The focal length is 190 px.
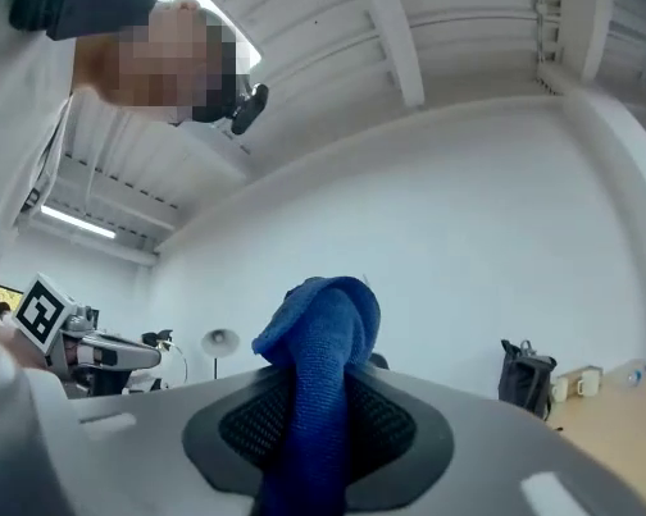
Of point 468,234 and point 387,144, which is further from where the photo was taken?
point 387,144

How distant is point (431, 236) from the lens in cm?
92.1

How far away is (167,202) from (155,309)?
144.8 centimetres

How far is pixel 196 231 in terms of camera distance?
2078 millimetres

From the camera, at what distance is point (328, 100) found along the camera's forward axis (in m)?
1.271

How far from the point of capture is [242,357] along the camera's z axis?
1.257 metres

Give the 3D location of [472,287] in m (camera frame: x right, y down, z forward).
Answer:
(0.690, 0.127, 0.754)

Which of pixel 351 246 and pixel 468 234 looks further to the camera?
pixel 351 246

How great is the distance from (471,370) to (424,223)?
2.490 ft

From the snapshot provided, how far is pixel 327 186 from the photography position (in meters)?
1.354

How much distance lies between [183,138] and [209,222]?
97.7 centimetres

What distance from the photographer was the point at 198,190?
2.037 m

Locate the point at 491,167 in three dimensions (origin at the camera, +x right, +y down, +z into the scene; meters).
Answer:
(0.955, -0.541, 0.848)

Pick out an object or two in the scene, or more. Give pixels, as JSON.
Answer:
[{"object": "cloth", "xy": [321, 383]}]

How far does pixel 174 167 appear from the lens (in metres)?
1.676

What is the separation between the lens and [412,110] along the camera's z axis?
110.4cm

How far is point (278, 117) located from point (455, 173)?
53.50 inches

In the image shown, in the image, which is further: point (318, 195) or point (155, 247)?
point (155, 247)
